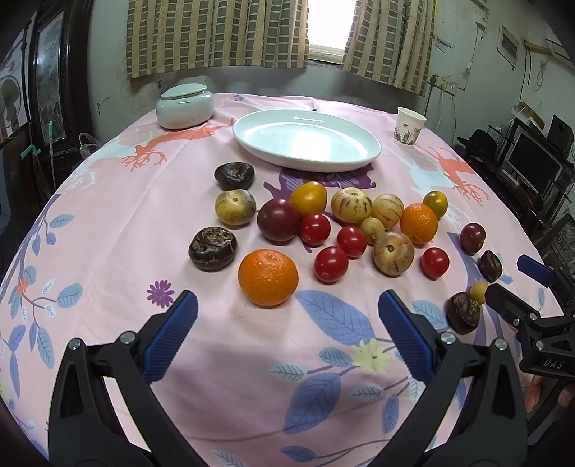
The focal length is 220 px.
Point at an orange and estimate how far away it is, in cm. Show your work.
Position in the image: (268, 277)
Edge pixels: (256, 250), (280, 304)
Apparent span = √((280 − 256)² + (304 − 250)²) = 59 px
Real span ≈ 4.4 cm
Distance = focal length × real span ÷ apparent span = 220 × 4.4 ÷ 59 = 16.4 cm
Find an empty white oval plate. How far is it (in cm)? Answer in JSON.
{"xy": [306, 138], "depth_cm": 38.2}
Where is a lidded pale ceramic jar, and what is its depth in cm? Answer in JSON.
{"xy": [185, 104], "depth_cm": 36.9}
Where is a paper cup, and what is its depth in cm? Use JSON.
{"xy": [410, 126], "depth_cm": 39.5}
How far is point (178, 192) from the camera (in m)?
0.252
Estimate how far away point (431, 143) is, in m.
0.480
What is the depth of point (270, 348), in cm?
14.0
